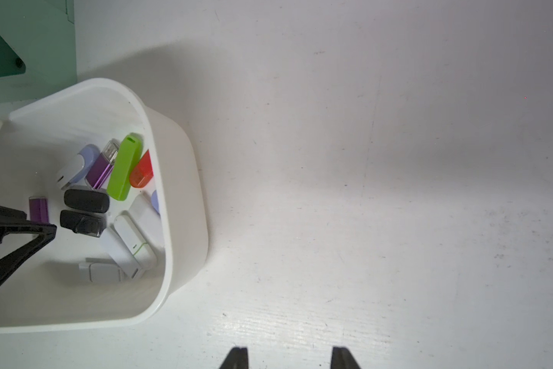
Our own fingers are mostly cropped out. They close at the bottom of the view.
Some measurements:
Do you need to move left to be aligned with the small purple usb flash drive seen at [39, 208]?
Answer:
Yes.
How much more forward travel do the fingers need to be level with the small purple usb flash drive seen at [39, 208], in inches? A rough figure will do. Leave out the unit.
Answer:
7
